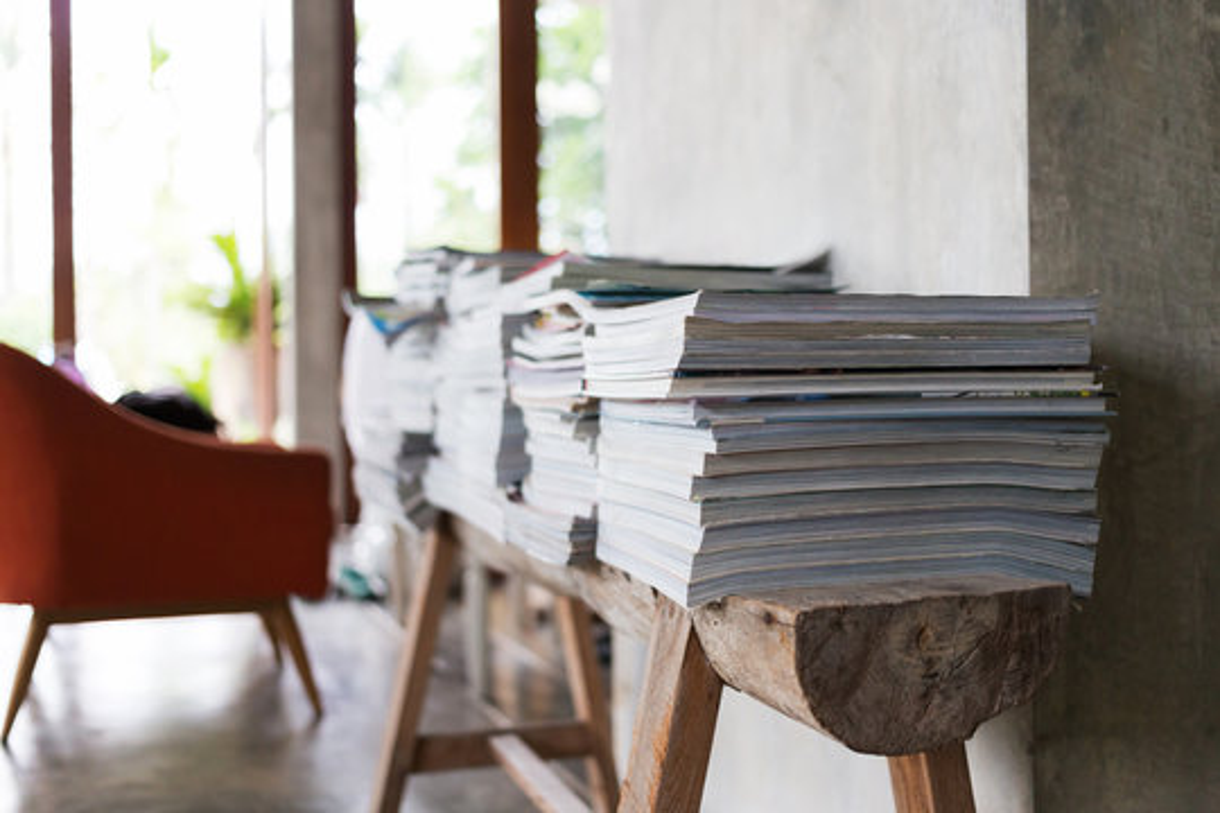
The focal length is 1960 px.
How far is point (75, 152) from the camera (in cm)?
603.1
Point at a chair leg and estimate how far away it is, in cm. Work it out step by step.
Location: (297, 649)
Edges: (276, 604), (321, 714)
Apparent size = √((321 − 276)² + (714 − 604)²) = 119 px
Real size ≈ 25.0 cm
Distance from the camera = focal length × real size ÷ apparent size = 1960 × 25.0 ÷ 119 = 411.8 cm
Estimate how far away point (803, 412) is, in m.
2.241
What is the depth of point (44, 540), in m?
3.791
